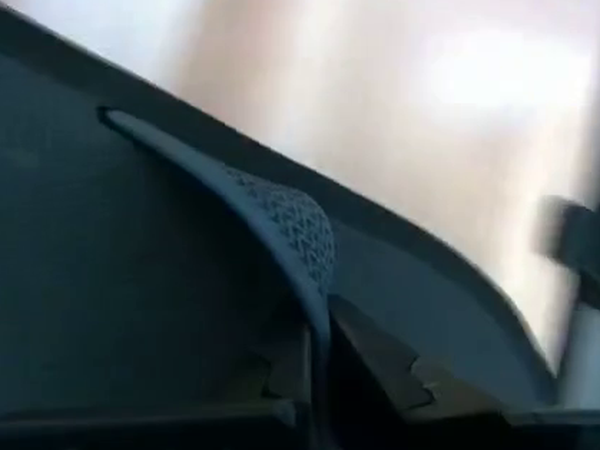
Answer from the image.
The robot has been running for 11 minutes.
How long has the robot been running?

The robot has been running for 11 minutes.

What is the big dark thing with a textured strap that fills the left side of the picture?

It looks like a dark flip-flop sandal.

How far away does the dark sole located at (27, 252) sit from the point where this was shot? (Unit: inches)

4.3 in

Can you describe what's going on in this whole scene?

A dark, blue-tinted flip-flop is seen very close up, with its patterned strap curving down toward dark gripper jaws at the bottom. Behind it is a bright, blurry surface in pale and brownish tones. Part of another dark, blurred object shows at the right edge.

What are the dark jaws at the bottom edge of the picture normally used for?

Gripping and holding objects

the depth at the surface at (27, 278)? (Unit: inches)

4.3 in

